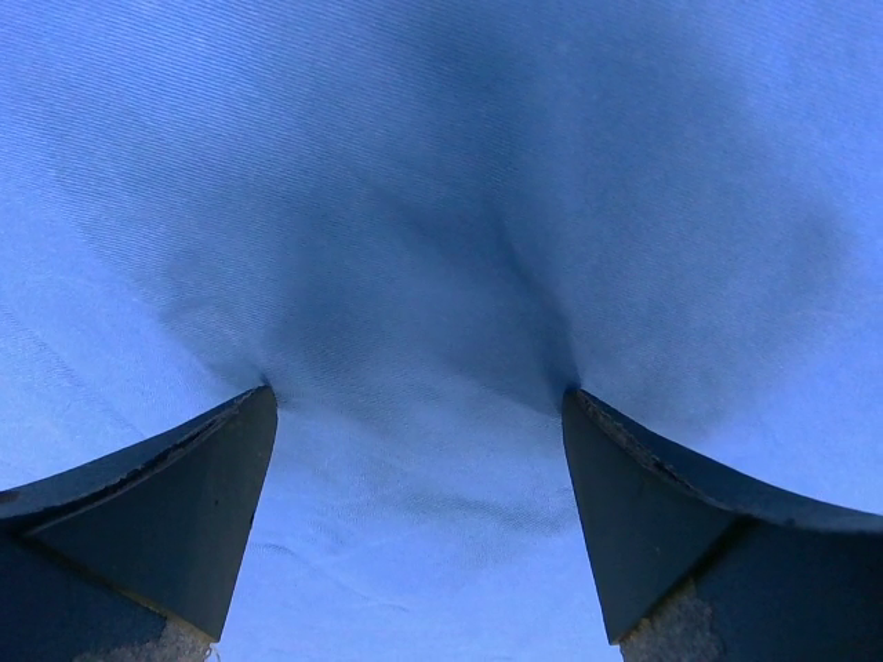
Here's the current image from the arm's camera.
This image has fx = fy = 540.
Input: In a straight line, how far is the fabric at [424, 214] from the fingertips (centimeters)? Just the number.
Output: 5.2
